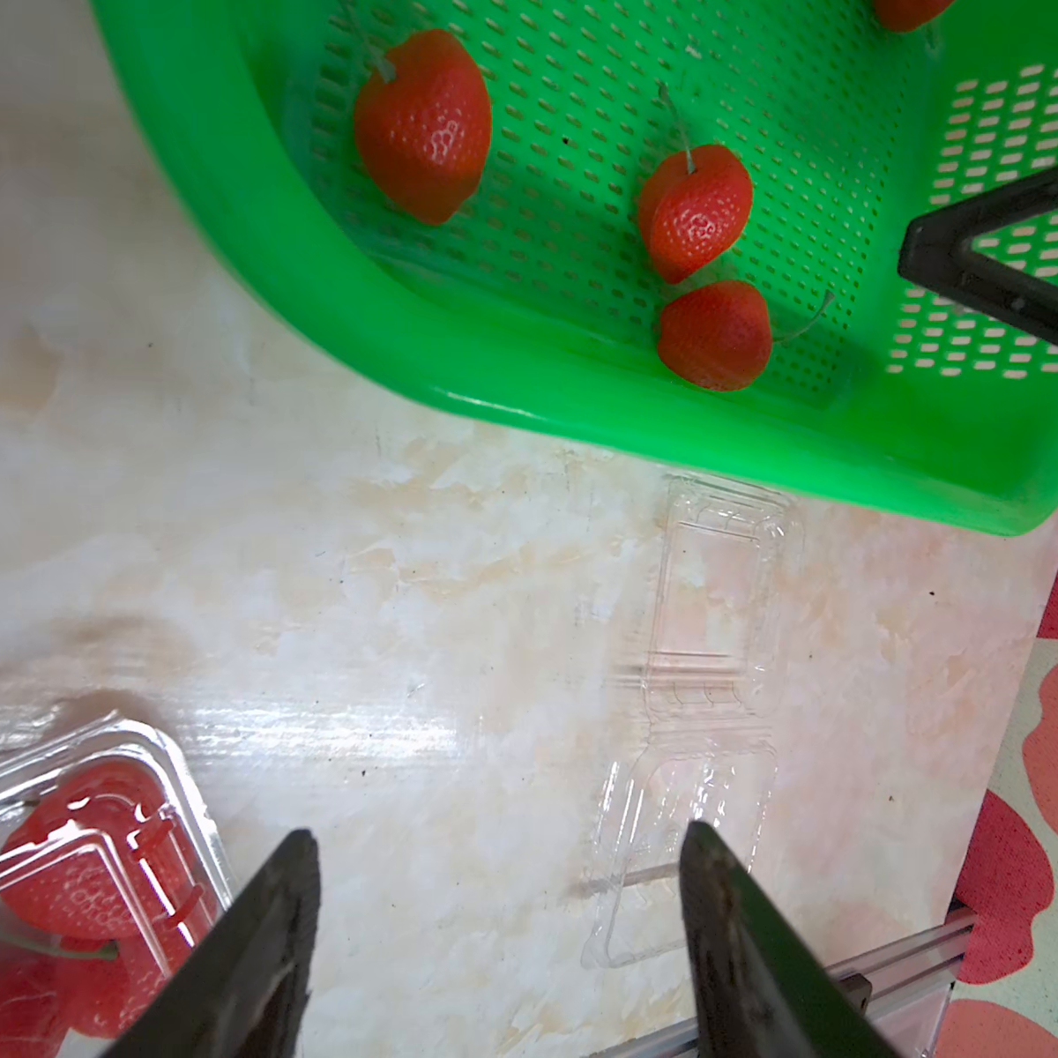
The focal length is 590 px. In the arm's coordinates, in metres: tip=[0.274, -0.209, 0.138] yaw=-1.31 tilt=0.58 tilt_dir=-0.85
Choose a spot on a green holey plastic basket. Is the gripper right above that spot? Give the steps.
Green holey plastic basket: at (921, 413)
Where the gripper would land: (307, 604)
Error right in the image: about 0.285 m
Error up in the image: about 0.052 m
Image right, in the arm's axes = (cos(yaw), sin(yaw)) = (cos(-1.31), sin(-1.31)) = (0.258, -0.966)
Image up, in the arm's axes = (-sin(yaw), cos(yaw)) = (0.966, 0.258)
Move = error right * image right + error up * image up = 0.285 * (0.258, -0.966) + 0.052 * (0.966, 0.258) = (0.124, -0.262) m
Target = tip + move = (0.274, -0.209) + (0.124, -0.262) = (0.398, -0.471) m
Distance to move = sqrt(0.124^2 + (-0.262)^2) = 0.290 m
Lined up (within 0.02 m)? 0.290 >= 0.02, so no
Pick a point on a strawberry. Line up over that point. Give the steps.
Strawberry: at (422, 108)
Where the gripper would land: (307, 604)
Error right in the image: about 0.032 m
Error up in the image: about 0.135 m
Image right, in the arm's axes = (cos(yaw), sin(yaw)) = (cos(-1.31), sin(-1.31)) = (0.258, -0.966)
Image up, in the arm's axes = (-sin(yaw), cos(yaw)) = (0.966, 0.258)
Move = error right * image right + error up * image up = 0.032 * (0.258, -0.966) + 0.135 * (0.966, 0.258) = (0.139, 0.004) m
Target = tip + move = (0.274, -0.209) + (0.139, 0.004) = (0.413, -0.205) m
Distance to move = sqrt(0.139^2 + 0.004^2) = 0.139 m
Already lined up (within 0.02 m)? 0.139 >= 0.02, so no
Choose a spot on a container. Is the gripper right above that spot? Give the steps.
Container: at (11, 912)
Where the gripper would land: (307, 604)
Error right in the image: about -0.087 m
Error up in the image: about -0.064 m
Image right, in the arm's axes = (cos(yaw), sin(yaw)) = (cos(-1.31), sin(-1.31)) = (0.258, -0.966)
Image up, in the arm's axes = (-sin(yaw), cos(yaw)) = (0.966, 0.258)
Move = error right * image right + error up * image up = -0.087 * (0.258, -0.966) + (-0.064) * (0.966, 0.258) = (-0.084, 0.068) m
Target = tip + move = (0.274, -0.209) + (-0.084, 0.068) = (0.190, -0.141) m
Distance to move = sqrt((-0.084)^2 + 0.068^2) = 0.108 m
Lined up (within 0.02 m)? 0.108 >= 0.02, so no
